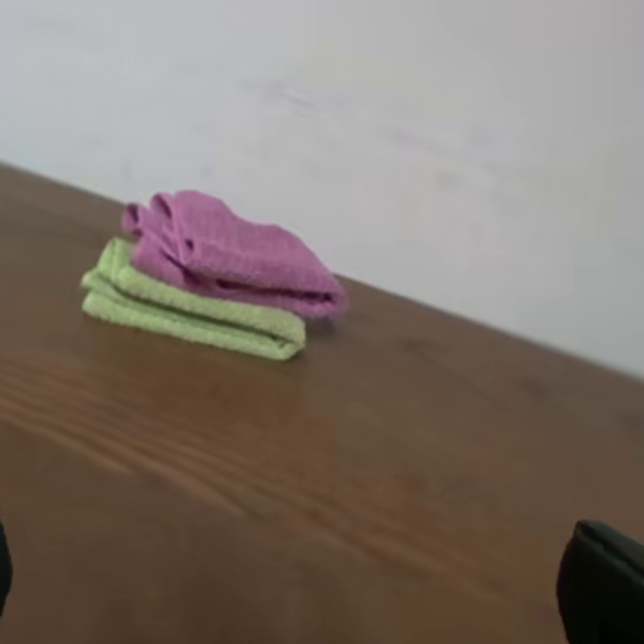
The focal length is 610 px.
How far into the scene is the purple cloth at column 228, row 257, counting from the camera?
41.7 cm
